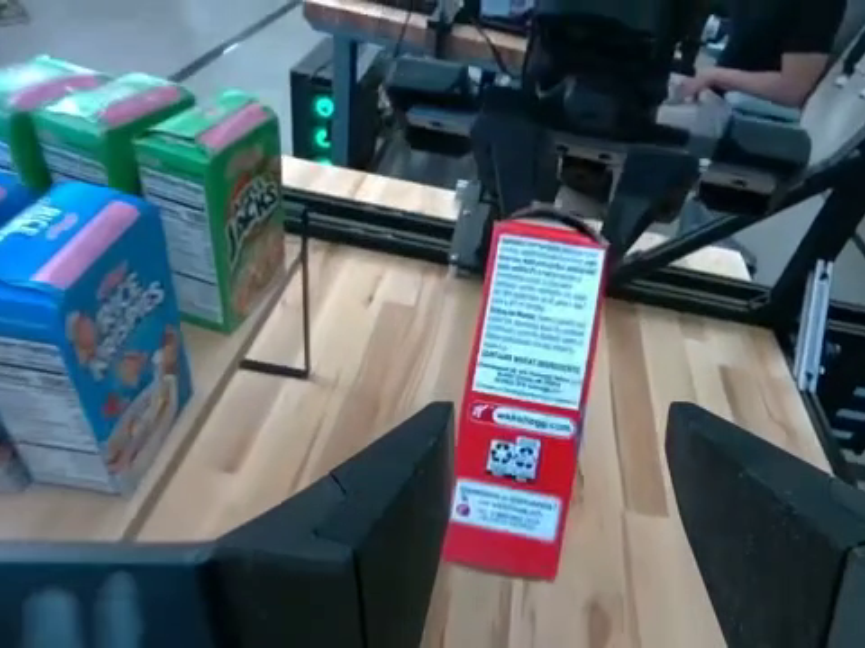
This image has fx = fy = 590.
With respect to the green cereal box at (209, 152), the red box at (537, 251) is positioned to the right in the frame.
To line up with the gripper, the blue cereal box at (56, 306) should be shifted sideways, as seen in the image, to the right.
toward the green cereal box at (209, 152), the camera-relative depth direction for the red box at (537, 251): farther
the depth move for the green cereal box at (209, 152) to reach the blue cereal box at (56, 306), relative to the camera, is closer
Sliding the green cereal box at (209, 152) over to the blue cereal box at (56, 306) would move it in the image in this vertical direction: down.
